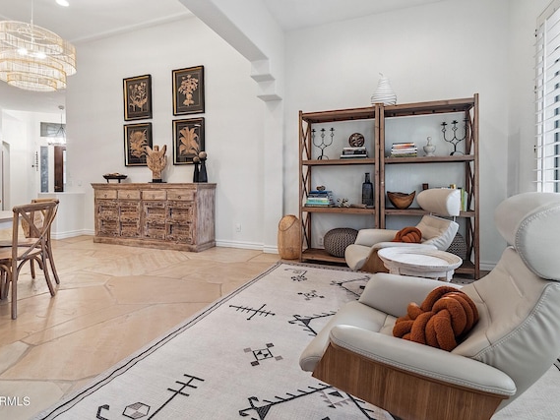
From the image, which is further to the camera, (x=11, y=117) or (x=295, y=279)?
(x=11, y=117)

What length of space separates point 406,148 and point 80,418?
12.2ft

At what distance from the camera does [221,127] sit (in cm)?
504

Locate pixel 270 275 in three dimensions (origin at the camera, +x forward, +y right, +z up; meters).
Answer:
(3.50, -0.11, -0.72)

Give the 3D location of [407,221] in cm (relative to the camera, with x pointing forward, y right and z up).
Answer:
(403, 160, -15)

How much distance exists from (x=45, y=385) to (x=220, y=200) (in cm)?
373

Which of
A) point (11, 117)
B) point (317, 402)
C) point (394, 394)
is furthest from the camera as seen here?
point (11, 117)

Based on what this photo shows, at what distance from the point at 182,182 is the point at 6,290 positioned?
2.78 meters

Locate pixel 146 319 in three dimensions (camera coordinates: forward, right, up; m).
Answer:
(2.38, -1.01, -0.82)

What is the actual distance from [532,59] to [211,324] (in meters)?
3.87

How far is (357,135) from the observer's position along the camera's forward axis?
4218 mm

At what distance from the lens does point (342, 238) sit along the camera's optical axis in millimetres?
3952

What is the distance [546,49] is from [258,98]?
11.0 feet

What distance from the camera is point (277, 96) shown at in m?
4.46

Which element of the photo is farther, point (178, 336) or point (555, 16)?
point (555, 16)

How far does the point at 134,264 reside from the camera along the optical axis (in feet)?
13.2

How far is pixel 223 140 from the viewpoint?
5.05m

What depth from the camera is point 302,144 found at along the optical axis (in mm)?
4158

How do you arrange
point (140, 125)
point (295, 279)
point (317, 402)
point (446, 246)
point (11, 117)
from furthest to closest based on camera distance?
point (11, 117)
point (140, 125)
point (295, 279)
point (446, 246)
point (317, 402)

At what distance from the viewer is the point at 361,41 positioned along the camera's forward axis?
4297mm

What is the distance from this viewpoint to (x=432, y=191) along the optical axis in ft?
9.75

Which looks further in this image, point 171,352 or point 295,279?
point 295,279

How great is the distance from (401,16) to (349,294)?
11.8 feet
